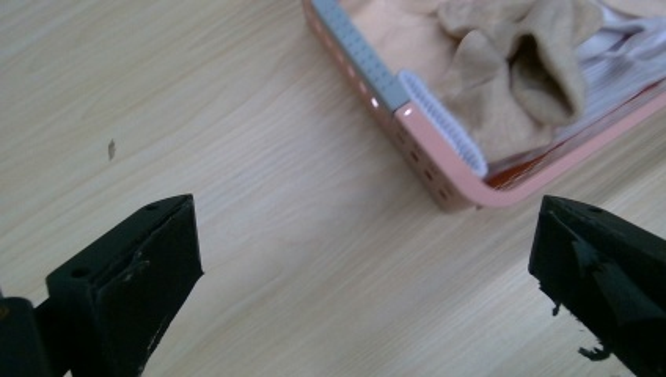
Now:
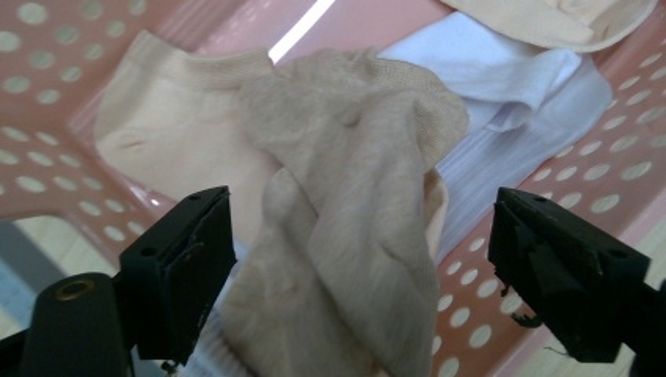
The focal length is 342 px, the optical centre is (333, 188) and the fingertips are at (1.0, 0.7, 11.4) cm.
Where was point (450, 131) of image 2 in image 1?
[590, 21]
